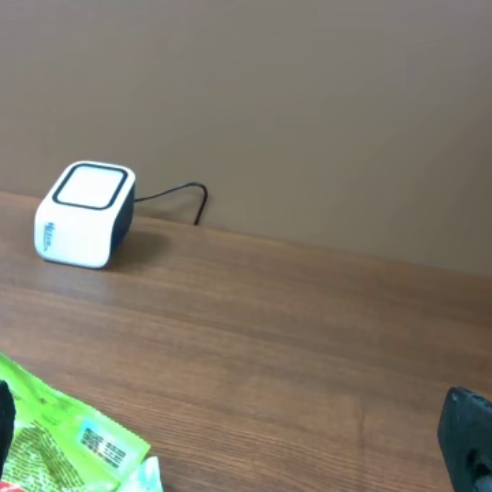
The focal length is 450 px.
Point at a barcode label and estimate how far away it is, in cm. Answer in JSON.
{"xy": [111, 453], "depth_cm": 26.1}
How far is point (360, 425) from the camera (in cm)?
33.9
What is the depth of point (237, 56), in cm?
54.5
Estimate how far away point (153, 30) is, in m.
0.549
